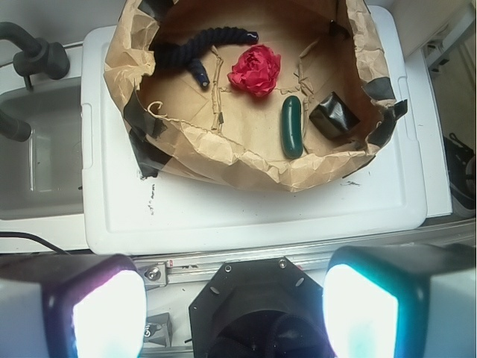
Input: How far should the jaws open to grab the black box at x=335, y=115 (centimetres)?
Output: 4.0 cm
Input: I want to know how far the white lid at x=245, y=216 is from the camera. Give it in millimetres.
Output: 291 mm
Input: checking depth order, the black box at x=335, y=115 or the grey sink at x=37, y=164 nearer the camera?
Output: The black box
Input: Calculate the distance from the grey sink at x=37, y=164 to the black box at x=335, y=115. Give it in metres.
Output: 0.386 m
